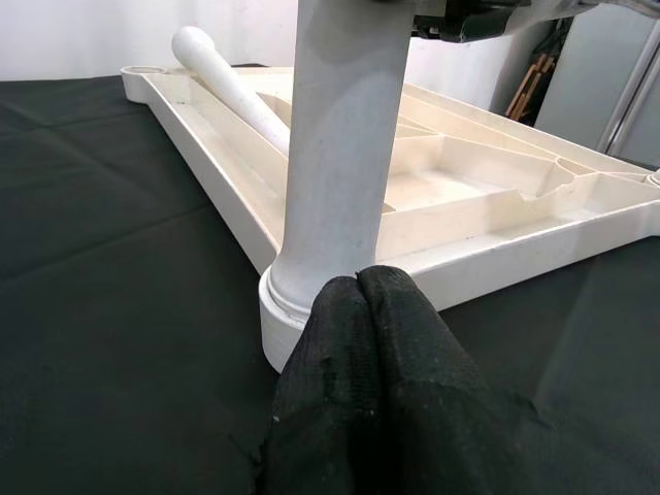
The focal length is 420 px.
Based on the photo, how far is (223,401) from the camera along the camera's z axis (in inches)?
6.45

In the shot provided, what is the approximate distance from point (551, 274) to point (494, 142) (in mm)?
175

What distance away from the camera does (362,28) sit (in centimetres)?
11.4

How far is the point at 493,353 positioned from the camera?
20.3 centimetres

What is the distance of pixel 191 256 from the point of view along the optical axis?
244 millimetres

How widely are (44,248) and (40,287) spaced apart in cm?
4.1

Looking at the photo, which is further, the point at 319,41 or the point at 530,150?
the point at 530,150

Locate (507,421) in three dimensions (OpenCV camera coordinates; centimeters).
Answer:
(7.0, 7.0, 16.9)

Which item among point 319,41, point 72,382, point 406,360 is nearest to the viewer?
point 406,360

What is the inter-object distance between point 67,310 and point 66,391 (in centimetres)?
5.5

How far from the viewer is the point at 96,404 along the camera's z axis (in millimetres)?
159

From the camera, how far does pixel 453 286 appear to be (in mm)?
206

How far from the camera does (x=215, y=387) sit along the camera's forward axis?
0.555 ft

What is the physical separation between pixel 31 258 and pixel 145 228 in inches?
2.48

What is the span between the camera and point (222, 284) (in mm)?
224

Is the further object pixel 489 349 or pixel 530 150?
pixel 530 150

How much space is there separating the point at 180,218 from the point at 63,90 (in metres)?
0.385

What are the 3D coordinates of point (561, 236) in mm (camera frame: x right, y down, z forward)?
(128, -6, 235)

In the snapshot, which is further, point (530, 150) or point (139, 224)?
point (530, 150)

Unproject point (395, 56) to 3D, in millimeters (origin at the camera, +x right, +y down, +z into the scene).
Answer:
(18, -55, 120)

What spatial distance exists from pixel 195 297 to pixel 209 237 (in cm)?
5.5

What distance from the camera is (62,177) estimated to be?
32.3cm

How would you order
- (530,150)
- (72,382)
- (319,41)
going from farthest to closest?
(530,150), (72,382), (319,41)
